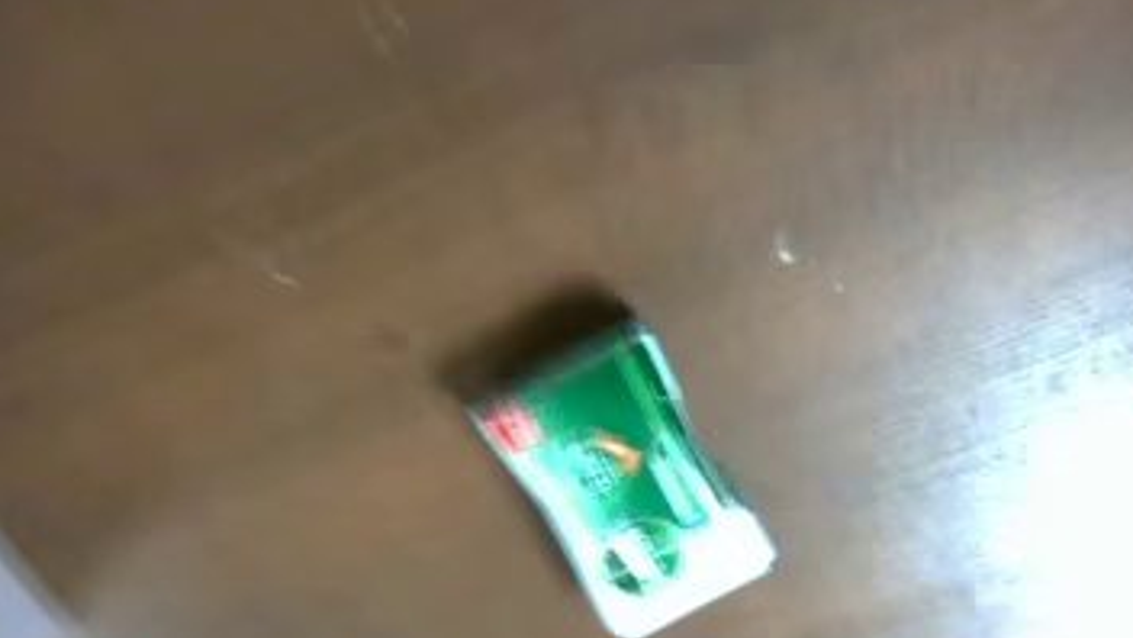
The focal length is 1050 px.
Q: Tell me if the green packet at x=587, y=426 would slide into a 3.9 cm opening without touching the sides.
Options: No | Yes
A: No
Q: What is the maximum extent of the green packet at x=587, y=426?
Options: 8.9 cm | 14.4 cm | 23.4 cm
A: 8.9 cm
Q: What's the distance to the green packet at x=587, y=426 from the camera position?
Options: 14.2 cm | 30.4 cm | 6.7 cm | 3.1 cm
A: 30.4 cm
